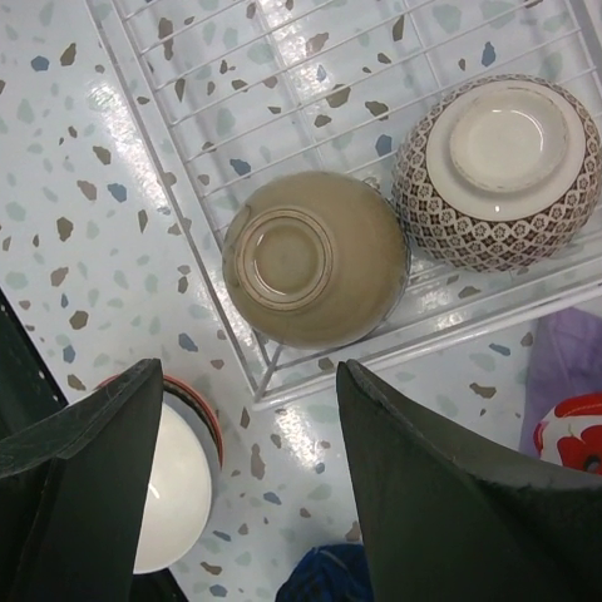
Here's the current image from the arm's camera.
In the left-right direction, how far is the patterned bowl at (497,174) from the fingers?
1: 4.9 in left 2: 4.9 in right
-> 2
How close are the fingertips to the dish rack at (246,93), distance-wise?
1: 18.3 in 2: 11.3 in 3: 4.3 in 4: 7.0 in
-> 2
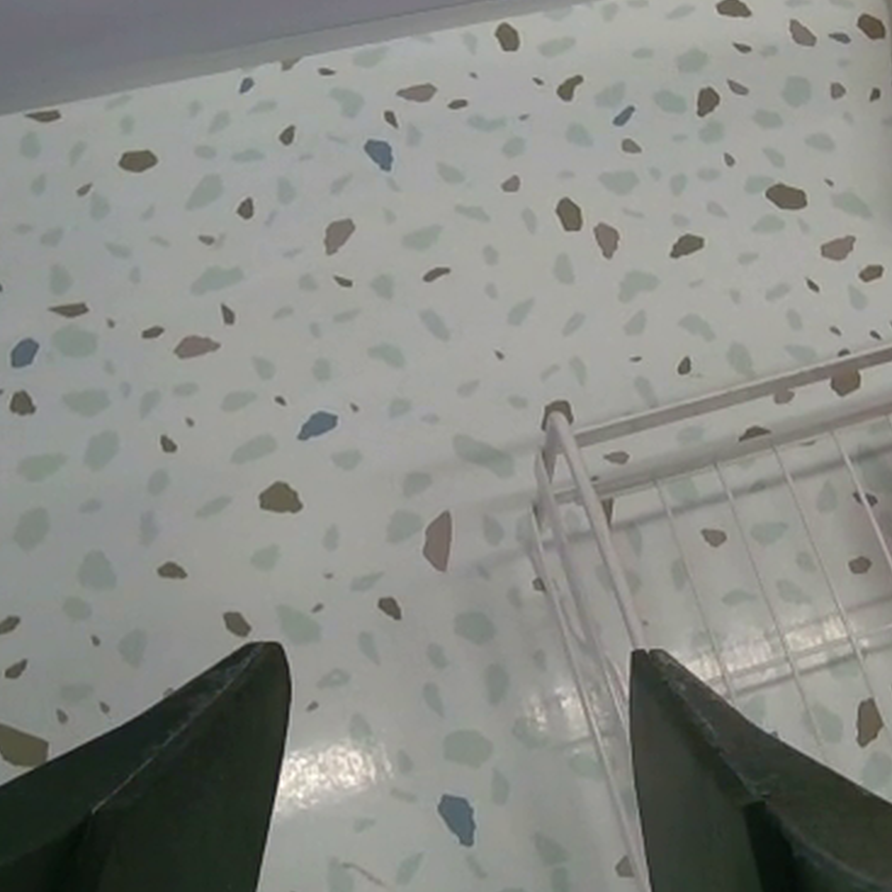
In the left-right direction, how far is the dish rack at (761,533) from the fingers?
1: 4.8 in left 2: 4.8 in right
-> 2
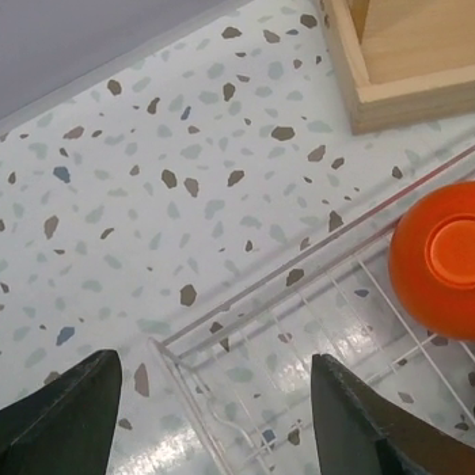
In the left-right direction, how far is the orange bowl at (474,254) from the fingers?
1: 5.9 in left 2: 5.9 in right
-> 2
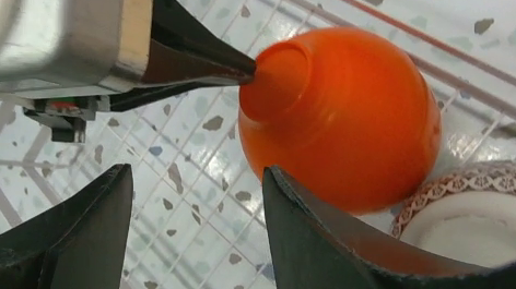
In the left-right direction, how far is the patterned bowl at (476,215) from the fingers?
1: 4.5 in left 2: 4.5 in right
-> 2
